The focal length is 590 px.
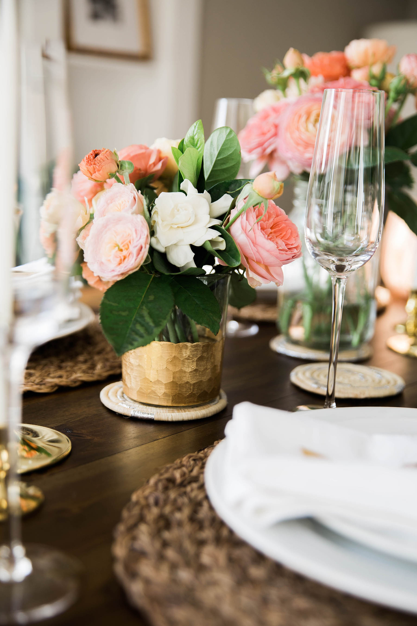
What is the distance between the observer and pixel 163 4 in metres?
2.42

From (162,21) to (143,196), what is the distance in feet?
6.99

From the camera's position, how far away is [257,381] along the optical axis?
0.80m

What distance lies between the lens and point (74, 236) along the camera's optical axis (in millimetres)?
597

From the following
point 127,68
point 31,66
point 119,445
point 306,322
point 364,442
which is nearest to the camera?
point 31,66

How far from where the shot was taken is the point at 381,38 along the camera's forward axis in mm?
2680

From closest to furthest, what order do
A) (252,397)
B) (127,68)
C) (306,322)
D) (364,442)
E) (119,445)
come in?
(364,442), (119,445), (252,397), (306,322), (127,68)

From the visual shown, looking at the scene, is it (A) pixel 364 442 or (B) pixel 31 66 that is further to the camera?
(A) pixel 364 442

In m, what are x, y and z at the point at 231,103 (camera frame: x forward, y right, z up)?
(1.24, 0.05, 0.44)

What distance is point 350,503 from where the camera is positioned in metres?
0.36

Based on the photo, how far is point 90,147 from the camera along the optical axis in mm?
2619

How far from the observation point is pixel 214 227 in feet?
2.05

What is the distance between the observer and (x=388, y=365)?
938 millimetres

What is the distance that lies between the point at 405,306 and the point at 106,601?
1149 millimetres

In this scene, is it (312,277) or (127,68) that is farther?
(127,68)

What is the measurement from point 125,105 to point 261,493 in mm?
2485

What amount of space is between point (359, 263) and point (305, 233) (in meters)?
0.07

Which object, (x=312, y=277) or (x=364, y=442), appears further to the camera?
(x=312, y=277)

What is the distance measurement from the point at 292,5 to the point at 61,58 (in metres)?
2.78

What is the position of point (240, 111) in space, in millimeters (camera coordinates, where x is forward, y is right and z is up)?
(1249, 68, 424)

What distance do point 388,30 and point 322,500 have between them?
2658 millimetres

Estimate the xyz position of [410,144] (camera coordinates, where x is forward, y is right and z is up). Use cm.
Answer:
(94, 32, 27)

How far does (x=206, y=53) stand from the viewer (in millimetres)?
2541
